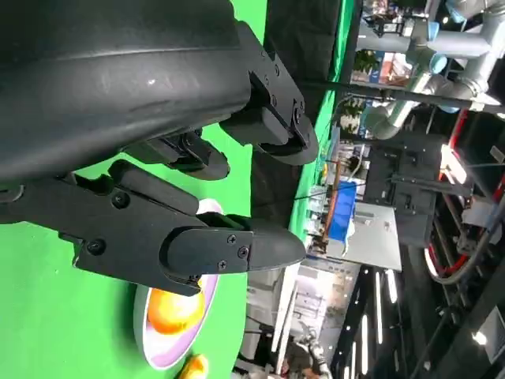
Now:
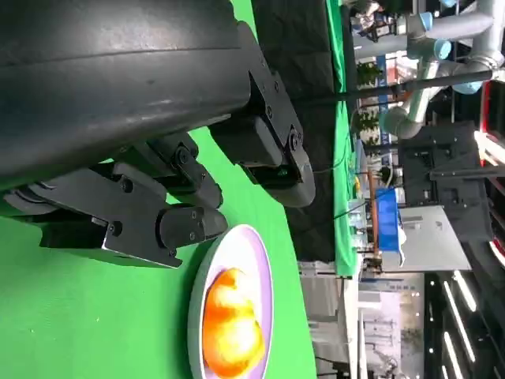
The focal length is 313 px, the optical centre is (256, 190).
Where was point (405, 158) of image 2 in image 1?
[375, 156]
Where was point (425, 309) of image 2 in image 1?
[353, 293]
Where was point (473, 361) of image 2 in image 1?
[380, 343]
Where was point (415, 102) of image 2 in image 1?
[398, 108]
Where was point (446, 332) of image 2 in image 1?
[365, 315]
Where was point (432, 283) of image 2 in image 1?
[366, 271]
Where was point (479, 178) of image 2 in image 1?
[433, 191]
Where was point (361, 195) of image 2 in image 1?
[325, 180]
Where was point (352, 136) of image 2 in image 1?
[332, 124]
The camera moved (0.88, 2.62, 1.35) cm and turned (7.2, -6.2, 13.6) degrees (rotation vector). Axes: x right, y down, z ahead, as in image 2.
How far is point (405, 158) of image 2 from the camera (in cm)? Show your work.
In image 1: (375, 156)
Lens distortion: small
With the camera's turn undone = (375, 156) rotated by (-7.2, 6.2, -13.6) degrees = (406, 162)
Disparity in y = 162 - 158 = 4 px, too small to triangulate
Estimated depth ≈ 253.9 cm
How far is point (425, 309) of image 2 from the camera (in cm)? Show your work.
In image 1: (353, 293)
Lens distortion: small
With the camera's turn undone = (353, 293) rotated by (-7.2, 6.2, -13.6) degrees = (426, 311)
Disparity in y = 311 - 309 = 2 px, too small to triangulate
Estimated depth ≈ 488.3 cm
